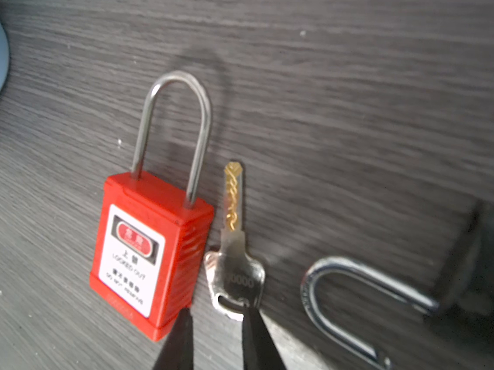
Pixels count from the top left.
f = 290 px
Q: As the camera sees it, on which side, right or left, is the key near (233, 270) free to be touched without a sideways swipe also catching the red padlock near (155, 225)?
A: right
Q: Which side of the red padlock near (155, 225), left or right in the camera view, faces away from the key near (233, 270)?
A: left
